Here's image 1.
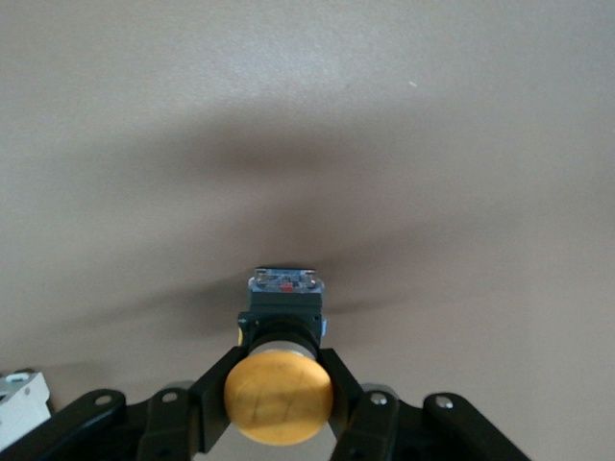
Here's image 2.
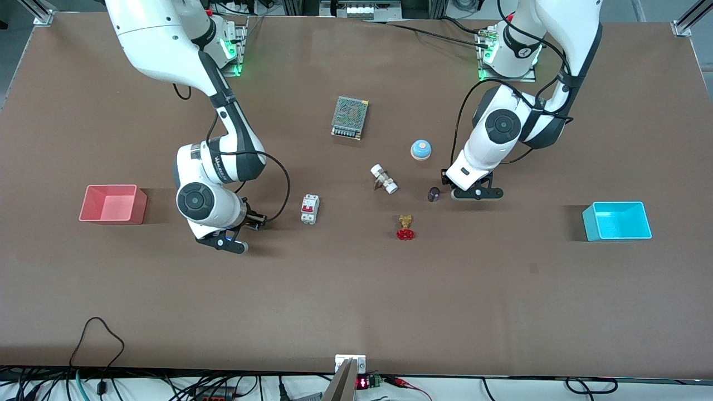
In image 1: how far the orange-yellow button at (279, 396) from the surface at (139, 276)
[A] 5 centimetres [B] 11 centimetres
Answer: [B] 11 centimetres
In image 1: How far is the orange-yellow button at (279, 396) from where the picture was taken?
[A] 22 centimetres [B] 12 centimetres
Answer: [B] 12 centimetres
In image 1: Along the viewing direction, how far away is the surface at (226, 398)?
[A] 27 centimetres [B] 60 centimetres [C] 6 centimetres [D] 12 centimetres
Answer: [D] 12 centimetres
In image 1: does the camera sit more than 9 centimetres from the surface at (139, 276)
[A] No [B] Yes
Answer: [B] Yes
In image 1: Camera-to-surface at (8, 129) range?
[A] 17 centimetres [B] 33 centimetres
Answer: [A] 17 centimetres
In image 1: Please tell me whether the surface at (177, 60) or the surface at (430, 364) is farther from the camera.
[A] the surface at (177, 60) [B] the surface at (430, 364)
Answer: [B] the surface at (430, 364)
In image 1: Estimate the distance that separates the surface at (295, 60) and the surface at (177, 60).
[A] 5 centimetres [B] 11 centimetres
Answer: [A] 5 centimetres
